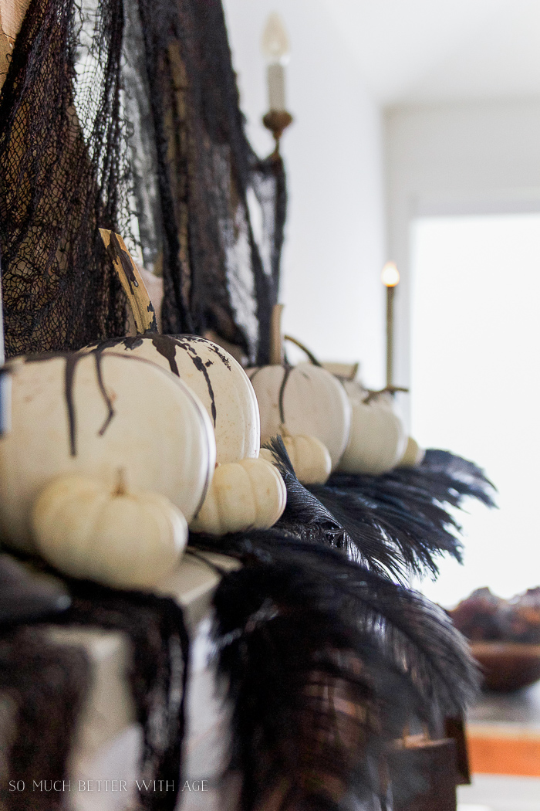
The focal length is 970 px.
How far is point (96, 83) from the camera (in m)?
1.14
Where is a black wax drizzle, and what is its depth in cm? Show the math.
Position in the image: (70, 399)
Edges: (76, 455), (84, 354)
Size in the image = sqrt((84 - 76)**2 + (455 - 354)**2) = 101 px
Real size ~ 8.3 cm
Depth = focal length * real size / size in the image = 970 * 8.3 / 101 = 79.7 cm
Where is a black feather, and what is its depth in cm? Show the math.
Position in the image: (326, 522)
Edges: (264, 446), (397, 574)
Size in the image = sqrt((397 - 264)**2 + (574 - 446)**2) = 185 px
Real size ~ 18.9 cm
Depth = focal length * real size / size in the image = 970 * 18.9 / 185 = 99.1 cm
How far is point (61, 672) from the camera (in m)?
0.64
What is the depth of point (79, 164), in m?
1.12
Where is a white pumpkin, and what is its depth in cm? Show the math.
Position in the image: (206, 385)
Edges: (140, 335), (259, 437)
Size in the image = sqrt((259 - 140)**2 + (437 - 335)**2) = 157 px
Real size ~ 16.1 cm
Depth = focal length * real size / size in the image = 970 * 16.1 / 157 = 99.5 cm
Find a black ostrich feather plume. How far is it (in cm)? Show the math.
Position in the image: (370, 520)
Edges: (288, 490), (459, 551)
Size in the image = sqrt((459 - 288)**2 + (551 - 490)**2) = 182 px
Real size ~ 20.8 cm
Depth = focal length * real size / size in the image = 970 * 20.8 / 182 = 110.9 cm
